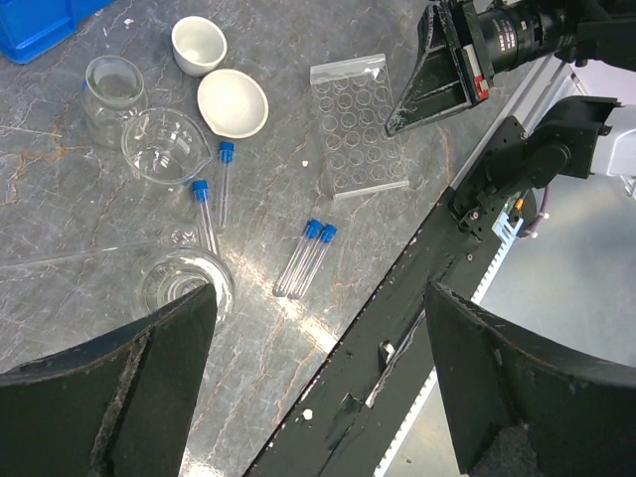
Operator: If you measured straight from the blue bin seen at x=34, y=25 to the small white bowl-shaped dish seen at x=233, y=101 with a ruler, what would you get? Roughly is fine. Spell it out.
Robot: fifteen centimetres
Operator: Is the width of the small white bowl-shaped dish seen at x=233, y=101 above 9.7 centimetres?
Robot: no
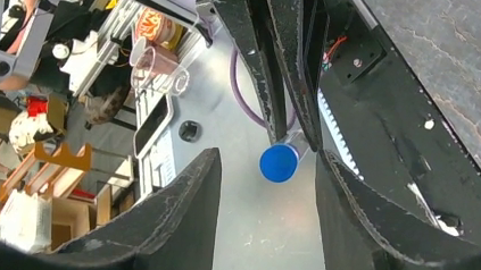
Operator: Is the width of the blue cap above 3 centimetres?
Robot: no
